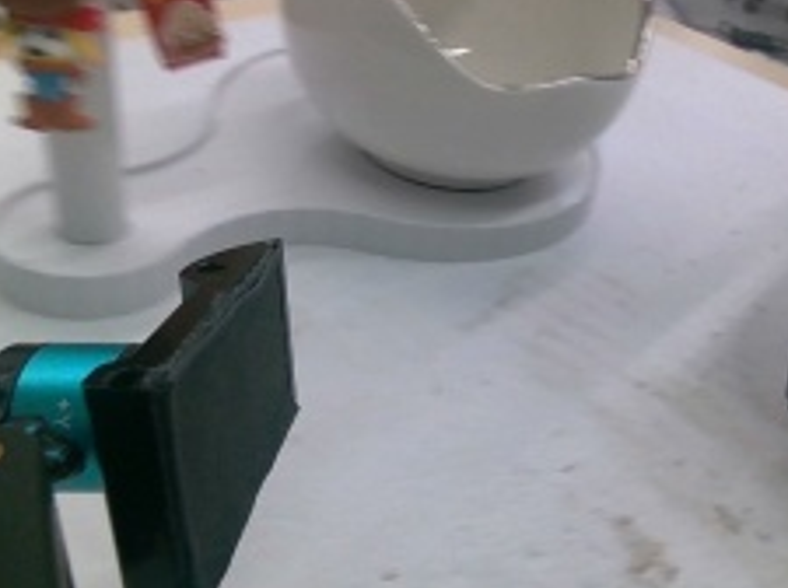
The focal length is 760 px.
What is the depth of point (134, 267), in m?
0.223
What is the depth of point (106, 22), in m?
0.171
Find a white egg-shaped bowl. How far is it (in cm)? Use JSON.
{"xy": [467, 12], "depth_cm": 33.1}
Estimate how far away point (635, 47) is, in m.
0.279
